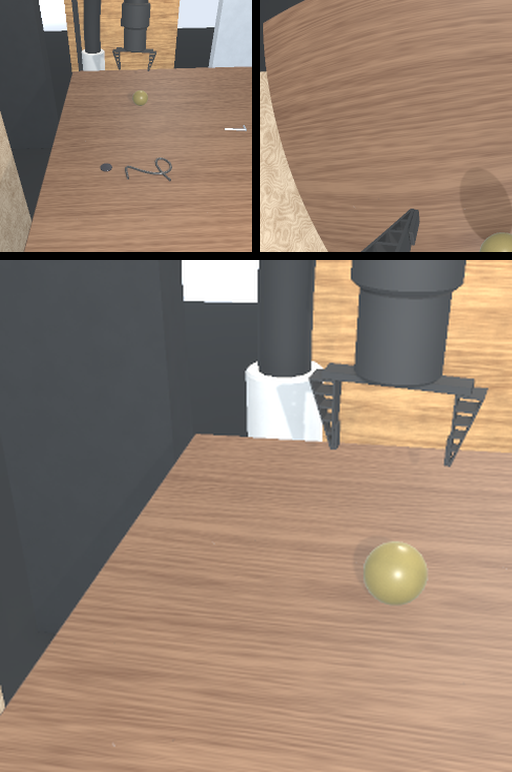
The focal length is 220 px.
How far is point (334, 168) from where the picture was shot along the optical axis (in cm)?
21.4

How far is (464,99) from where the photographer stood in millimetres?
159

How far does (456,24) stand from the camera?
5.81 inches

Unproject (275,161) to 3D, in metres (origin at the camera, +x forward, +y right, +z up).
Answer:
(0.553, -0.305, -0.091)

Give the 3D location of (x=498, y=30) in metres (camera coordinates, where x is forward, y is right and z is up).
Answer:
(0.138, 0.079, 0.073)

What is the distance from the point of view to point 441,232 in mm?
196

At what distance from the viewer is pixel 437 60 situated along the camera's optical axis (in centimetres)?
15.9

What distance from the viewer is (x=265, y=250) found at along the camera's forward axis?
1.442 ft

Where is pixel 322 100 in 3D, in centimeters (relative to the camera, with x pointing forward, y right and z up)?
(20.0, -6.0, 2.3)

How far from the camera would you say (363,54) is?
177 millimetres

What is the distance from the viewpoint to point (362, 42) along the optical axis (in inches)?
6.89

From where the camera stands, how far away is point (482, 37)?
0.144 metres
